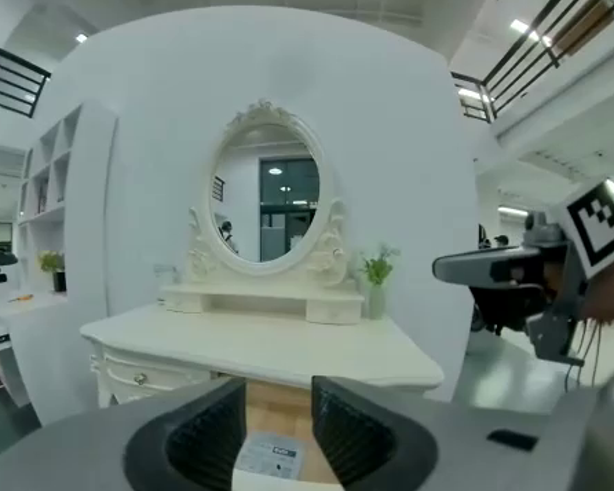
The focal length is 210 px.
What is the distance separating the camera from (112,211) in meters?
0.889

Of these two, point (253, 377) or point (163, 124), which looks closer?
point (253, 377)

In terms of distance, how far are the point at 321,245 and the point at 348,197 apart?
223 mm

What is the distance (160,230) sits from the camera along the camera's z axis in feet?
2.805

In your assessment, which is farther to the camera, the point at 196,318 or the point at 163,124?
the point at 163,124

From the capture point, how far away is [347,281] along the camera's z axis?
0.749m

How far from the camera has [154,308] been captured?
0.687 m

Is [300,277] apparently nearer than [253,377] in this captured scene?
No

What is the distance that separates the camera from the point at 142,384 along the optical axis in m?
0.363

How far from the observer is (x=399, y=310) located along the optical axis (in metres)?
0.768

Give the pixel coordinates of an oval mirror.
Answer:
(265, 201)

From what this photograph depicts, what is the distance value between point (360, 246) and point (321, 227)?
0.153m

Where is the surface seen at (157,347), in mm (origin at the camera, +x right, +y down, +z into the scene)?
(-353, 238, 378)

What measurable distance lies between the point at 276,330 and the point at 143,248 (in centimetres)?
82.9

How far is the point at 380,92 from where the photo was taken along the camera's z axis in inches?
32.33

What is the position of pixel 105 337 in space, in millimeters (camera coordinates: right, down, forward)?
(-547, 239, 372)

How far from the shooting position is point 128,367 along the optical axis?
1.197 ft

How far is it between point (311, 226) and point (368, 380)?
0.539m
